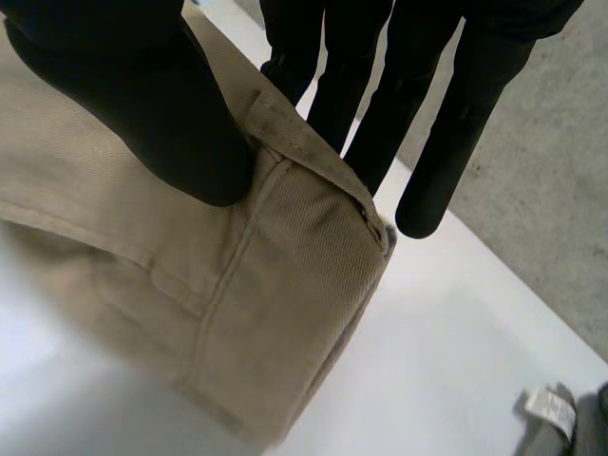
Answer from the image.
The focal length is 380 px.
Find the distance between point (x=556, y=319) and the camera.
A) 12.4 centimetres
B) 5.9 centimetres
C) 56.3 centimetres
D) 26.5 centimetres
C
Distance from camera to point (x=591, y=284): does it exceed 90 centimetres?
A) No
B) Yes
A
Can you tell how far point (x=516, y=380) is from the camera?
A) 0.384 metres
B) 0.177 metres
A
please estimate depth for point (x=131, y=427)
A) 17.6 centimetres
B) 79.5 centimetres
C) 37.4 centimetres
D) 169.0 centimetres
A
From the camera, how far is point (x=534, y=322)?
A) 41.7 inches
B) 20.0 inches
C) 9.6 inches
B
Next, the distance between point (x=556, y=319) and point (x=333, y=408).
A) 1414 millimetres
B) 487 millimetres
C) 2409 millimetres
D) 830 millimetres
B
